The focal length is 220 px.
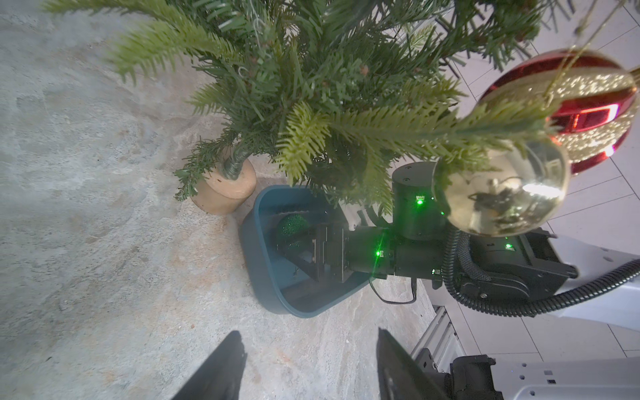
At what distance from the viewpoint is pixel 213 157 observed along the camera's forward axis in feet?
0.844

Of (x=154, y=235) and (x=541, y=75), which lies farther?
(x=154, y=235)

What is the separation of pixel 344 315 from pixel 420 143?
34.3 centimetres

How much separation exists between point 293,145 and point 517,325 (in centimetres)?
77.0

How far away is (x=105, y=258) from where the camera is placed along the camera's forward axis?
206 millimetres

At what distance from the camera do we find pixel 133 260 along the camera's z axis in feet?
0.719

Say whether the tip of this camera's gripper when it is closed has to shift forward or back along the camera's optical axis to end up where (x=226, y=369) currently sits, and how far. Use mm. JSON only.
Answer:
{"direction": "back", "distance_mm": 24}

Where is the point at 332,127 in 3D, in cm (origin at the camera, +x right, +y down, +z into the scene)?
(1.2, -4.4, 13.0)

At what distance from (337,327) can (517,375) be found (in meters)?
0.269

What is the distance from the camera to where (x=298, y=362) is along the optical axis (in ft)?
0.961

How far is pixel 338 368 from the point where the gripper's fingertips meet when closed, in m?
0.295

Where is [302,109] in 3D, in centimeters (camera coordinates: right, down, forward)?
(-0.5, -4.6, 11.2)

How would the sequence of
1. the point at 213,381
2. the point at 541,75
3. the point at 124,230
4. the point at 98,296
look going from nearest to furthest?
the point at 213,381 → the point at 541,75 → the point at 98,296 → the point at 124,230

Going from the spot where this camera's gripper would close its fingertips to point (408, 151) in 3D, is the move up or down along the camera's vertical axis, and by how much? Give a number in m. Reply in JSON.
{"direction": "up", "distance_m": 0.075}

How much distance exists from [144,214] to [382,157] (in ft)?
0.820

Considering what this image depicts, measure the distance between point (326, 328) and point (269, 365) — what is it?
0.104m

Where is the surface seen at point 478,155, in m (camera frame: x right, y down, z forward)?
(0.076, -0.022, 0.103)

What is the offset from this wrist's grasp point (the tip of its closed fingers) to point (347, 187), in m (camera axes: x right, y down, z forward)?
(0.022, -0.062, 0.049)

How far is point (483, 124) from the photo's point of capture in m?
0.082

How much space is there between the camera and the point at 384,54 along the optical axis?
0.140m

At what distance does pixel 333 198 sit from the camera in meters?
0.160

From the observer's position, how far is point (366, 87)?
0.410 ft

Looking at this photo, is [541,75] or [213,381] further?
[541,75]

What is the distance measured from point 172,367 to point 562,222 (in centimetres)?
76.3

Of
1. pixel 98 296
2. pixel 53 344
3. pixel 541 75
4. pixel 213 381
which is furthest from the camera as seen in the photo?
pixel 98 296

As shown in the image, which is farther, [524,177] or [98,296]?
[98,296]

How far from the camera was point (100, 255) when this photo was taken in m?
0.205
